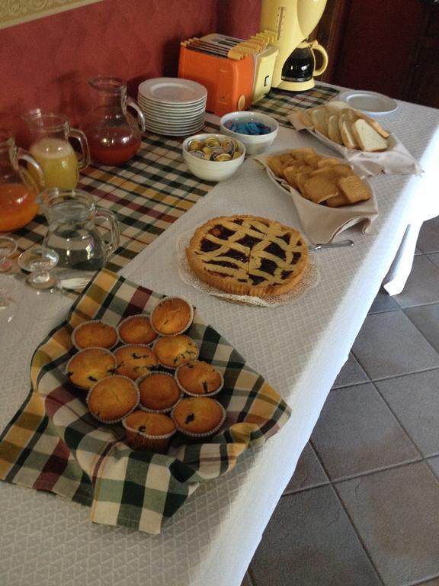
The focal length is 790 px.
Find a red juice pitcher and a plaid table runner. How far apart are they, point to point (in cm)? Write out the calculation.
Red juice pitcher: pixel (113, 122), depth ~ 204.2 cm
Plaid table runner: pixel (158, 181), depth ~ 202.6 cm
Offset in the image plane ~ 19.8 cm
Depth offset = 204.2 - 202.6 = 1.6 cm
Distance = sqrt(offset in the image plane**2 + depth offset**2) = sqrt(19.8**2 + 1.6**2) = 19.9 cm
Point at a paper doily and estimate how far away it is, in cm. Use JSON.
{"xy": [247, 300], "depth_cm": 166.4}
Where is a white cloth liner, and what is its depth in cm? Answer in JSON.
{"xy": [366, 159], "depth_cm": 214.9}
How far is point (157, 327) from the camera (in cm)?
150.4
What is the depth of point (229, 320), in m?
1.636
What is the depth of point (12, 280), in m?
1.608
